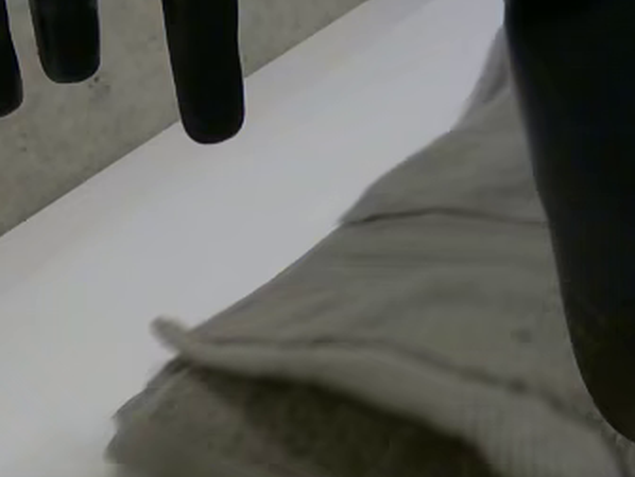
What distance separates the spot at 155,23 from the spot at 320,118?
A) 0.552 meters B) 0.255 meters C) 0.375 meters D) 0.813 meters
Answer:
B) 0.255 meters
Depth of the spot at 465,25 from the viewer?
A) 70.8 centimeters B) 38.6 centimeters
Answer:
A) 70.8 centimeters
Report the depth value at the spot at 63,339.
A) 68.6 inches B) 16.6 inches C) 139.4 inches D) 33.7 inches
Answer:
B) 16.6 inches
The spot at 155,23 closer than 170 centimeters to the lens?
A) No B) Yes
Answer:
B) Yes
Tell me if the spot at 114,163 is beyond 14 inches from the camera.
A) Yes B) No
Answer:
A) Yes
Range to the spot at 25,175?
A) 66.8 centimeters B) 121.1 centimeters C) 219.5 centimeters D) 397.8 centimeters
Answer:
A) 66.8 centimeters
